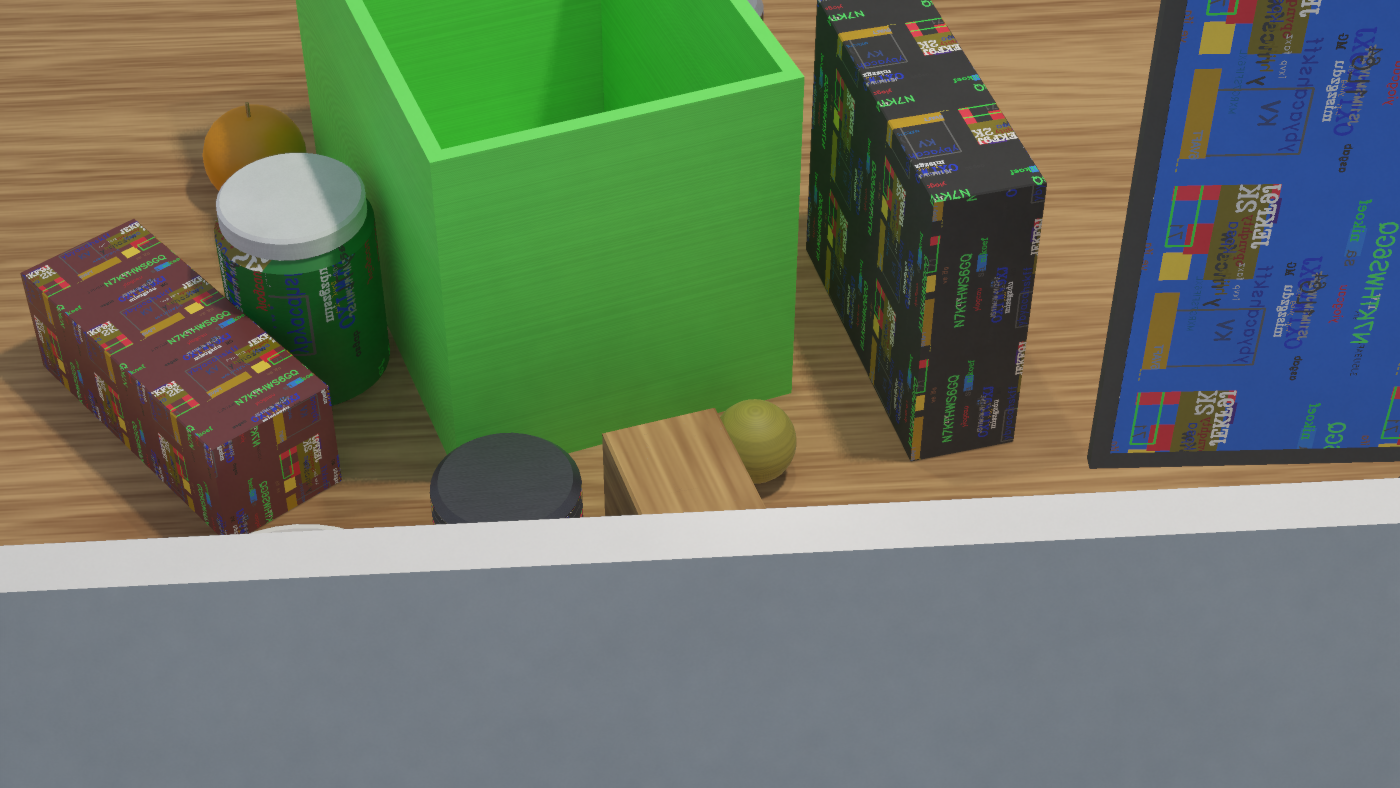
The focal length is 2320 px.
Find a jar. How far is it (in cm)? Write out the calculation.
Pixel: (307, 265)
Opposite edges: (286, 154), (311, 371)
Apparent size = √((311 − 286)² + (371 − 154)²) = 218 px
Actual size ≈ 12.1 cm
Distance from the camera = focal length × actual size / apparent size = 2320 × 12.1 / 218 = 128.8 cm
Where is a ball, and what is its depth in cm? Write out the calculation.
Pixel: (761, 438)
Opposite edges: (746, 400), (782, 472)
Apparent size = √((782 − 746)² + (472 − 400)²) = 80 px
Actual size ≈ 4.4 cm
Distance from the camera = focal length × actual size / apparent size = 2320 × 4.4 / 80 = 127.6 cm
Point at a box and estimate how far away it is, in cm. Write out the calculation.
Pixel: (184, 378)
Opposite edges: (120, 439), (242, 313)
Apparent size = √((242 − 120)² + (439 − 313)²) = 175 px
Actual size ≈ 10.1 cm
Distance from the camera = focal length × actual size / apparent size = 2320 × 10.1 / 175 = 133.9 cm
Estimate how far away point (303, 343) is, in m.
1.29
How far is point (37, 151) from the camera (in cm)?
150.7
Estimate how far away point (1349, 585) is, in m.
0.75
